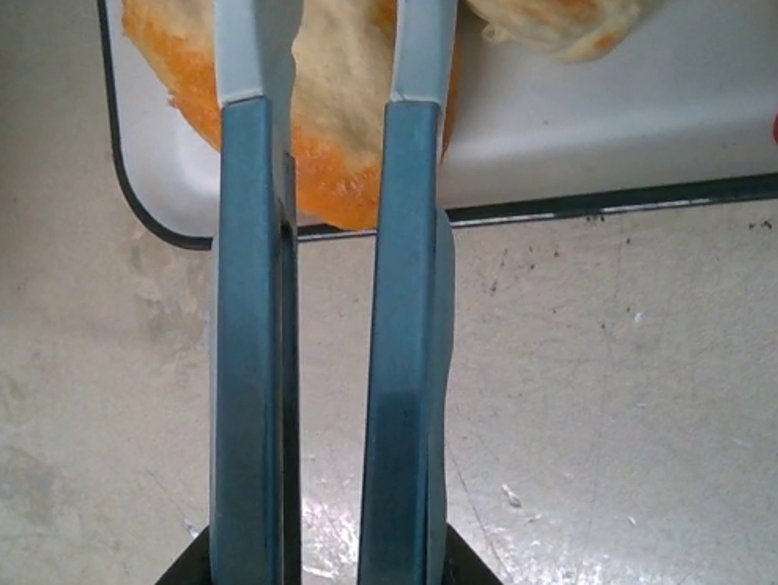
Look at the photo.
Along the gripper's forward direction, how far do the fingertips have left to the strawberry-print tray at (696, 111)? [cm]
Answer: About 11.6 centimeters.
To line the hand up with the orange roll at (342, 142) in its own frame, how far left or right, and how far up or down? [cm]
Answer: Right: 0.4 centimeters, up: 4.3 centimeters.
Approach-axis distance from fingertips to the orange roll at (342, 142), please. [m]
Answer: About 0.109 meters.
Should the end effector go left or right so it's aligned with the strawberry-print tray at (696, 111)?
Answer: Right.
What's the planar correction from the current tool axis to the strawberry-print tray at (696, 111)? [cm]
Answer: Right: 10.4 centimeters, up: 5.1 centimeters.
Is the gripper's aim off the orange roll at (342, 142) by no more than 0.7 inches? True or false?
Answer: False.
